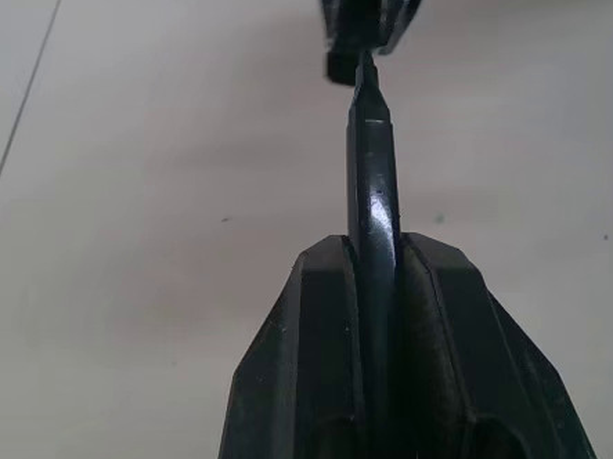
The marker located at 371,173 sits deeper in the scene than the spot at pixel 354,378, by 0.037 m.
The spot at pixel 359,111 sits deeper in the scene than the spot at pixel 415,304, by 0.030 m.
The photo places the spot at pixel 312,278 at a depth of 0.075 m.
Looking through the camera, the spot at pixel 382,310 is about 0.083 m away.
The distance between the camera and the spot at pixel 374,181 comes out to 0.097 m.
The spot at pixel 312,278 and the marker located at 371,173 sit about 0.031 m from each other.
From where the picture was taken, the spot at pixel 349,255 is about 0.088 m away.
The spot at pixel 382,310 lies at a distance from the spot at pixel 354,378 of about 0.022 m.
